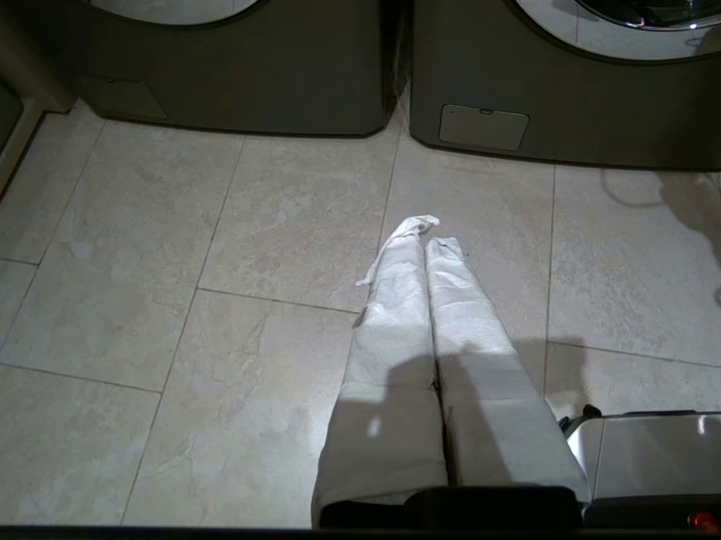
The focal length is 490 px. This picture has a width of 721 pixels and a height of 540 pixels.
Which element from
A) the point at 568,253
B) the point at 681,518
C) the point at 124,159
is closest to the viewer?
the point at 681,518

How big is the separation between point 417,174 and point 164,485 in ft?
2.542

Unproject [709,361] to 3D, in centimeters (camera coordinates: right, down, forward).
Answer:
(62.9, 16.6, 84.5)

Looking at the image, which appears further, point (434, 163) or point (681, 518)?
point (434, 163)

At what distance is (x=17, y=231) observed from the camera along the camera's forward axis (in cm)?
106.8

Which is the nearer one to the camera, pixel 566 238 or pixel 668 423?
pixel 668 423

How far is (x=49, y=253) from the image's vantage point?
1042 mm

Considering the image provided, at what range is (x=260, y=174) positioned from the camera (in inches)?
42.56

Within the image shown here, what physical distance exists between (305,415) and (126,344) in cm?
38.2

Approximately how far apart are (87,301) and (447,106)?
2.675 feet

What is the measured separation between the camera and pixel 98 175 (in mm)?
1111

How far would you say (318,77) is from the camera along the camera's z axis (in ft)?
3.018

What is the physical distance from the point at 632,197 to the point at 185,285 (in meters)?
0.934

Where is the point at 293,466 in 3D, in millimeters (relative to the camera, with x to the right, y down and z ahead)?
(-118, 342, 843)

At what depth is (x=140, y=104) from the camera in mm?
1071

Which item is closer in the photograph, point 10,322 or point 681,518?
point 681,518

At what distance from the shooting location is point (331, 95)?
3.154 feet

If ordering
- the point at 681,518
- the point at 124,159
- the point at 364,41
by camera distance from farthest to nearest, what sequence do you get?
the point at 124,159 > the point at 364,41 > the point at 681,518

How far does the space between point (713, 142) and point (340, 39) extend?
2.376 feet

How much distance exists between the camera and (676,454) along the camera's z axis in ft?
1.841

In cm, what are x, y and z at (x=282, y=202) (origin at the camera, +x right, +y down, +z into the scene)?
(-16.7, -14.4, 104.7)

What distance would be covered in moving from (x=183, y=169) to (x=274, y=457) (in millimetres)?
657

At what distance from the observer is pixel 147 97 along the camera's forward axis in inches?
41.06
